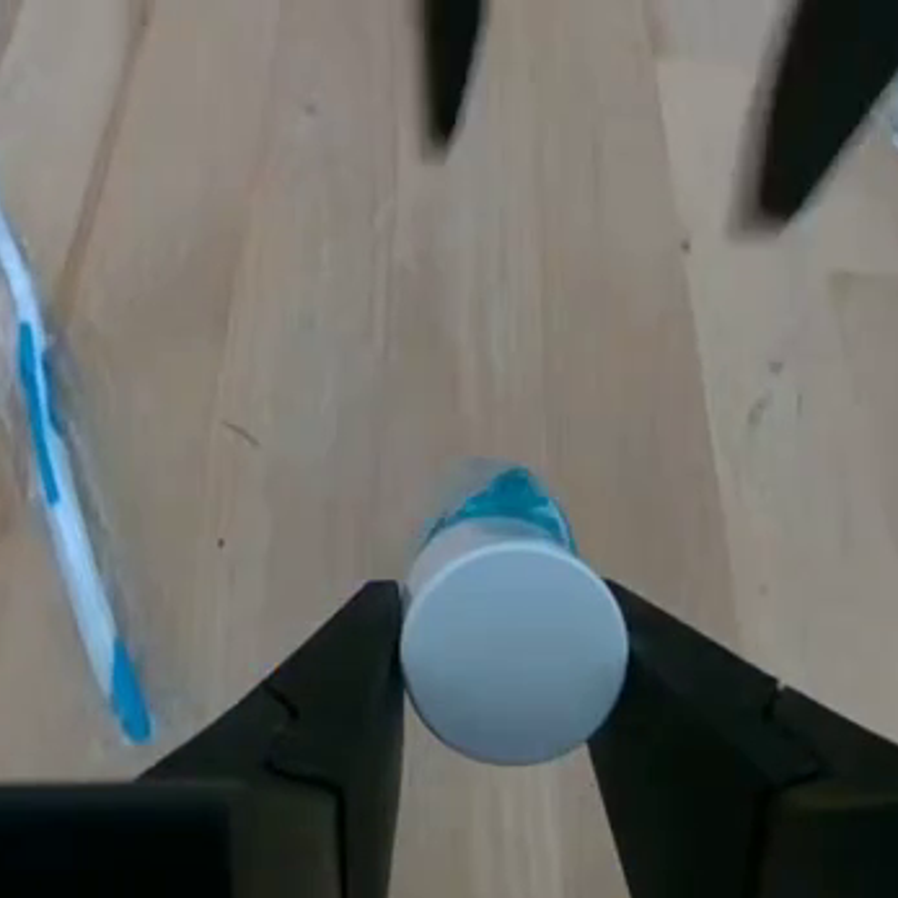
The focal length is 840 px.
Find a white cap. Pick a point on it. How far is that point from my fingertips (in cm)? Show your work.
Where the fingertips would meet: pixel (488, 611), depth ~ 10.9 cm
White cap: pixel (516, 632), depth ~ 8.6 cm
Ahead = object depth - fingertip depth = 8.6 - 10.9 = -2.3 cm
Right of the fingertips ~ 0.1 cm
Down from the fingertips ~ -0.2 cm
Total distance = sqrt(ahead**2 + right**2 + down**2) = sqrt((-2.3)**2 + 0.1**2 + (-0.2)**2) = 2.3 cm
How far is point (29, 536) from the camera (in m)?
0.21
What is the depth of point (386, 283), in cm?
25.7
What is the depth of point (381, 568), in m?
0.21
